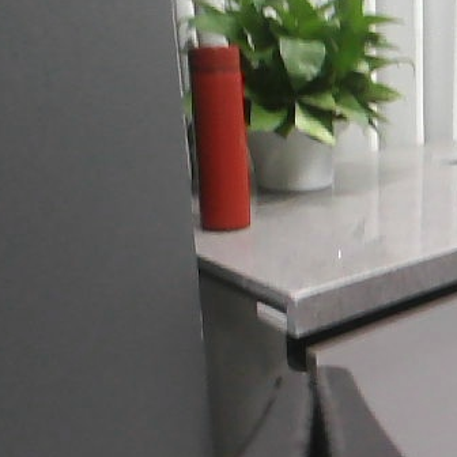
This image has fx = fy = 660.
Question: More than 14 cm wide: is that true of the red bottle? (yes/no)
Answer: No.

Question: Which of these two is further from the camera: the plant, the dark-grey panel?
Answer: The plant.

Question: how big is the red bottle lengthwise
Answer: 24.9 cm.

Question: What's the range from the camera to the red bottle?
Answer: 89.3 cm.

